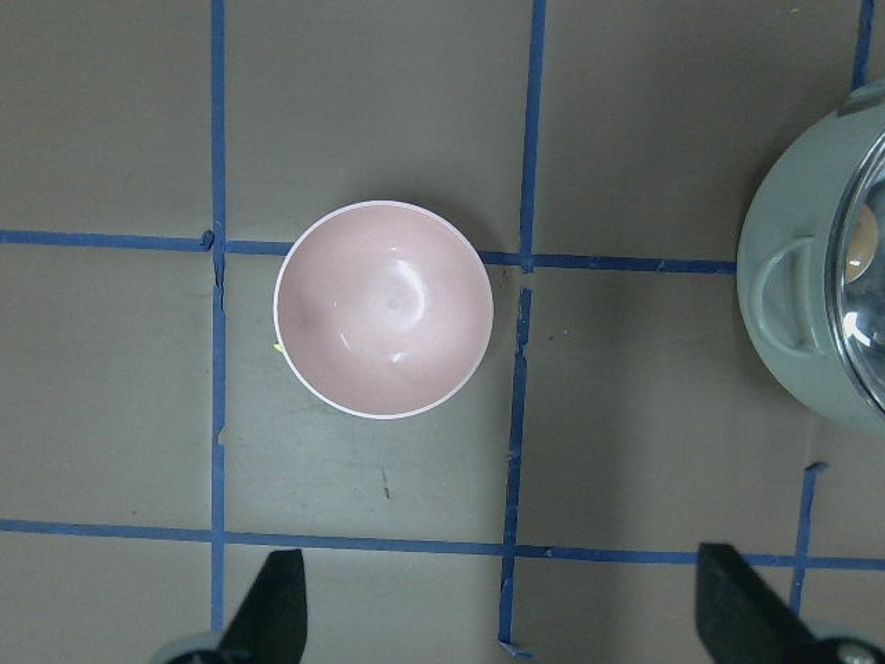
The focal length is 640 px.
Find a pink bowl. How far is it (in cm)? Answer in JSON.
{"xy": [382, 296], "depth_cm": 49.5}
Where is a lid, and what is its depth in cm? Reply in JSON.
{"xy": [862, 263], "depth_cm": 43.7}
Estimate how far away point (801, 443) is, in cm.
51.5
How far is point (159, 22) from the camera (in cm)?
47.7
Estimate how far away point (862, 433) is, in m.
0.514
